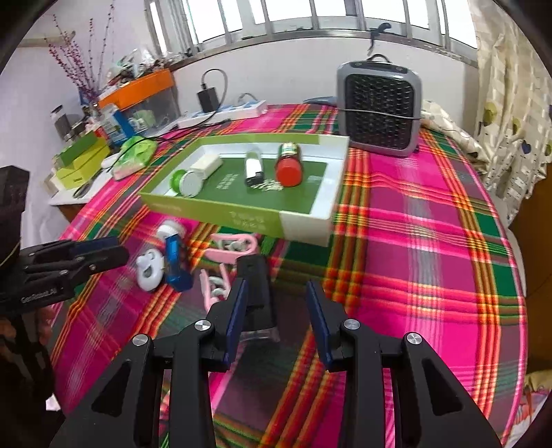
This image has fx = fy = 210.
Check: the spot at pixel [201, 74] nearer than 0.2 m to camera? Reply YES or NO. NO
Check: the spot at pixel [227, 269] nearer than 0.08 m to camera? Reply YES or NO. NO
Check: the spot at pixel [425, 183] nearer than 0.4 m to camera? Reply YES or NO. YES
